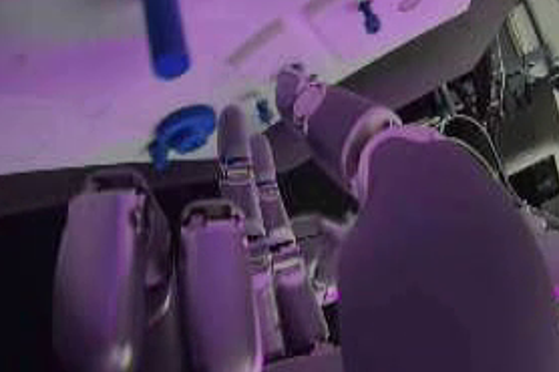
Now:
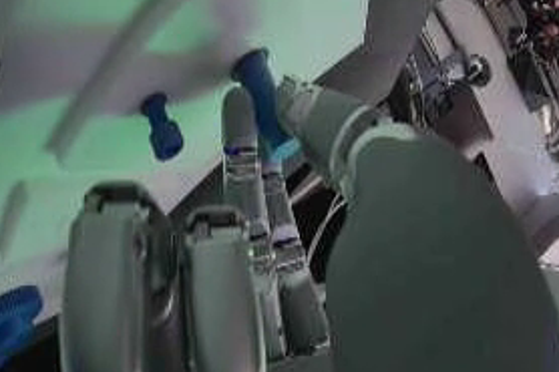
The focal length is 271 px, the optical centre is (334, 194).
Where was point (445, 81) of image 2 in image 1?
[527, 75]
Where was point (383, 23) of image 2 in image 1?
[481, 0]
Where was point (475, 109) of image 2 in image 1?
[553, 111]
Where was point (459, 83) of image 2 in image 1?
[540, 81]
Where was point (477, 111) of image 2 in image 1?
[555, 114]
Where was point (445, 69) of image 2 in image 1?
[528, 63]
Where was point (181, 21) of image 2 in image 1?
out of view
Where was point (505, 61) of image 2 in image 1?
out of view
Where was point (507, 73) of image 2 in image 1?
out of view
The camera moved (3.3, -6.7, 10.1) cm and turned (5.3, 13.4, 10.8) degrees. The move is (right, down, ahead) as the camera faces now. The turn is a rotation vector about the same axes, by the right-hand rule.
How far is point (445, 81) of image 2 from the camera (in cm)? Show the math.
In image 1: (527, 75)
Lens distortion: too large to triangulate
Depth by eye: about 147.8 cm
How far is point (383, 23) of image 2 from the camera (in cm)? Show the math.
In image 1: (481, 0)
Lens distortion: too large to triangulate
Depth by eye: about 22.6 cm
